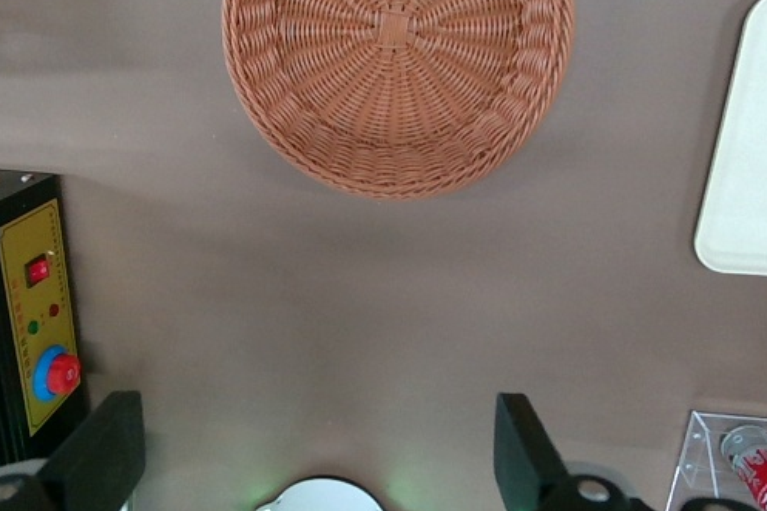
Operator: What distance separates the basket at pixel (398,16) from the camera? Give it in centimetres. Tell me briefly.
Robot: About 54.0 centimetres.
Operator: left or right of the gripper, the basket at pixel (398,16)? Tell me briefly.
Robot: Confirmed: right.
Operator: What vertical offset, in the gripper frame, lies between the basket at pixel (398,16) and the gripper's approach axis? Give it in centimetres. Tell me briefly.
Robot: A correction of 16.2 centimetres up.
